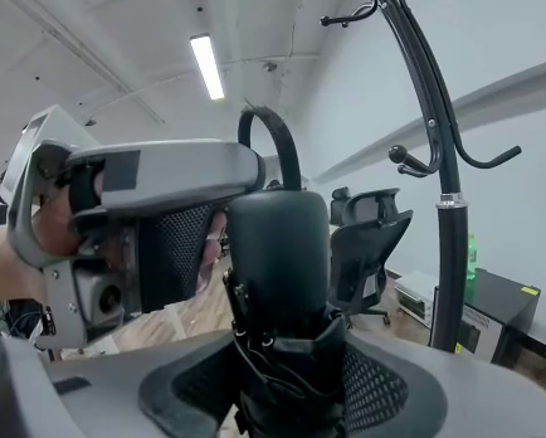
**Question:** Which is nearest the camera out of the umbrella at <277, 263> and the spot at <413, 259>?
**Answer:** The umbrella at <277, 263>

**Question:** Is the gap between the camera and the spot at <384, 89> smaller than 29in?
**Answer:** No

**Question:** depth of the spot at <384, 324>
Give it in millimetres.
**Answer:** 1180mm

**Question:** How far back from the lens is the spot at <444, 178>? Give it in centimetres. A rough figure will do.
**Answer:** 22cm

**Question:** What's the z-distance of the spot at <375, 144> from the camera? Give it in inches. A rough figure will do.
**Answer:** 65in

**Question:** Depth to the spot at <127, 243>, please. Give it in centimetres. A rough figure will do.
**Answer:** 11cm

